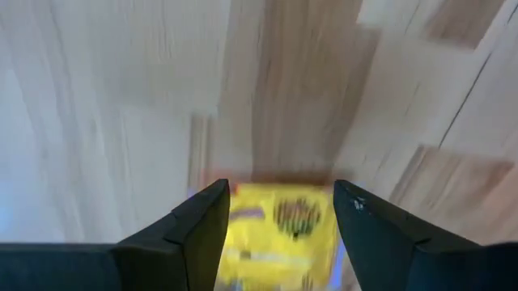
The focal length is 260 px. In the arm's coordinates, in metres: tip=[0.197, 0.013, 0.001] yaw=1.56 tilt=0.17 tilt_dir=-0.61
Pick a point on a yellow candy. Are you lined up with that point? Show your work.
Yellow candy: at (278, 234)
Where the gripper would land: (285, 170)
Offset right in the image ≈ -0.002 m
Offset up in the image ≈ -0.032 m
Image right, in the arm's axes = (cos(yaw), sin(yaw)) = (cos(1.56), sin(1.56)) = (0.011, 1.000)
Image up, in the arm's axes = (-sin(yaw), cos(yaw)) = (-1.000, 0.011)
Move = offset right × image right + offset up × image up = -0.002 × (0.011, 1.000) + (-0.032) × (-1.000, 0.011) = (0.032, -0.002) m
New position = tip + move = (0.197, 0.013) + (0.032, -0.002) = (0.229, 0.011) m
Length of the move = √(0.032² + (-0.002)²) = 0.032 m
Lined up (within 0.02 m)? 0.032 ≥ 0.02, so no
